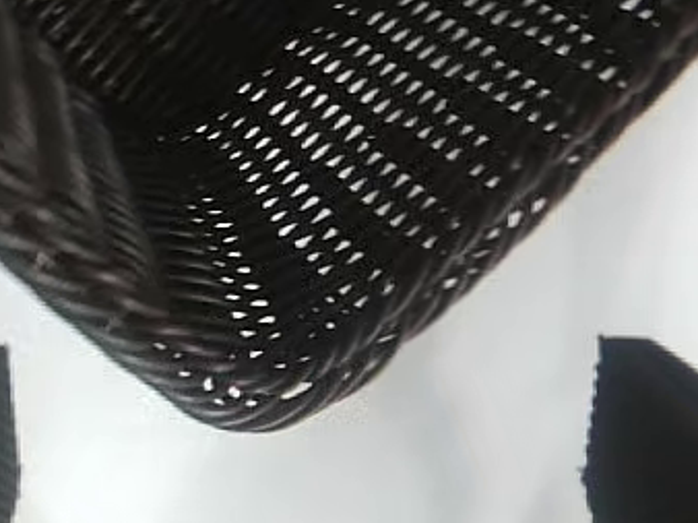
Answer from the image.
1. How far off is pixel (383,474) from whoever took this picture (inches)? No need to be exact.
Maybe 18in.
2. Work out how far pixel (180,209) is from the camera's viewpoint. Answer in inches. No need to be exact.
Its depth is about 11in.
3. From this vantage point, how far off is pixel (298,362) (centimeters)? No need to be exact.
That's 26cm.
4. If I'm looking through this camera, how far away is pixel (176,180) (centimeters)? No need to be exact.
Around 30cm.
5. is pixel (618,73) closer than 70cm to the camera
yep
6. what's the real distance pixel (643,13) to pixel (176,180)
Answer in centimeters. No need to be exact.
Just about 14cm.
